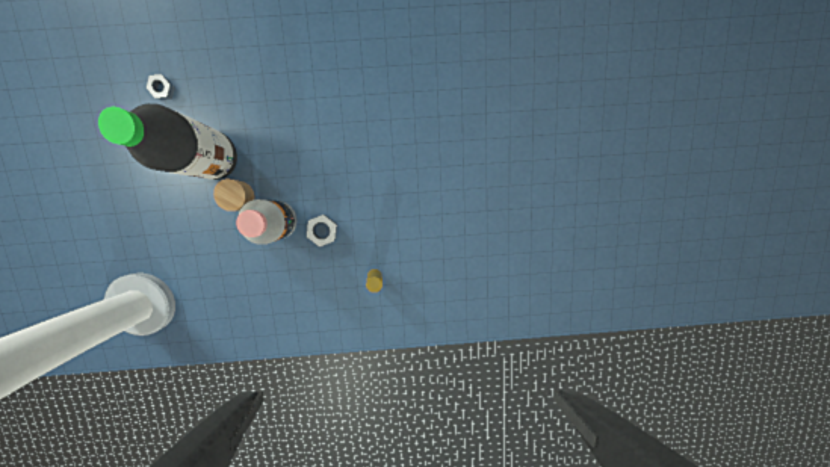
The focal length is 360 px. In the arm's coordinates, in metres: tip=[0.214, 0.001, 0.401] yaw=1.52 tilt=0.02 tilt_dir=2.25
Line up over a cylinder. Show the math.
Cylinder: pixel (374, 280)
Going straight down, the gripper lands at: (385, 253)
Gap right in the image ≈ -0.017 m
Gap up in the image ≈ -0.028 m
Image right, in the arm's axes = (cos(yaw), sin(yaw)) = (cos(1.52), sin(1.52)) = (0.051, 0.999)
Image up, in the arm's axes = (-sin(yaw), cos(yaw)) = (-0.999, 0.051)
Move = gap right × image right + gap up × image up = -0.017 × (0.051, 0.999) + (-0.028) × (-0.999, 0.051) = (0.027, -0.018) m
New position = tip + move = (0.214, 0.001) + (0.027, -0.018) = (0.241, -0.017) m
Distance to move = √(0.027² + (-0.018)²) = 0.032 m
Lined up to begin with (within 0.02 m)? 0.032 ≥ 0.02, so no
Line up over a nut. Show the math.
Nut: pixel (315, 236)
Going straight down, the gripper lands at: (385, 253)
Gap right in the image ≈ -0.099 m
Gap up in the image ≈ 0.025 m
Image right, in the arm's axes = (cos(yaw), sin(yaw)) = (cos(1.52), sin(1.52)) = (0.051, 0.999)
Image up, in the arm's axes = (-sin(yaw), cos(yaw)) = (-0.999, 0.051)
Move = gap right × image right + gap up × image up = -0.099 × (0.051, 0.999) + 0.025 × (-0.999, 0.051) = (-0.030, -0.098) m
New position = tip + move = (0.214, 0.001) + (-0.030, -0.098) = (0.184, -0.097) m
Distance to move = √((-0.030)² + (-0.098)²) = 0.102 m
Lined up to begin with (within 0.02 m)? 0.102 ≥ 0.02, so no
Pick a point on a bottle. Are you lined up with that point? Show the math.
Bottle: pixel (266, 221)
Going straight down, the gripper lands at: (385, 253)
Gap right in the image ≈ -0.140 m
Gap up in the image ≈ 0.049 m
Image right, in the arm's axes = (cos(yaw), sin(yaw)) = (cos(1.52), sin(1.52)) = (0.051, 0.999)
Image up, in the arm's axes = (-sin(yaw), cos(yaw)) = (-0.999, 0.051)
Move = gap right × image right + gap up × image up = -0.140 × (0.051, 0.999) + 0.049 × (-0.999, 0.051) = (-0.056, -0.137) m
New position = tip + move = (0.214, 0.001) + (-0.056, -0.137) = (0.158, -0.136) m
Distance to move = √((-0.056)² + (-0.137)²) = 0.148 m
Lined up (within 0.02 m)? 0.148 ≥ 0.02, so no
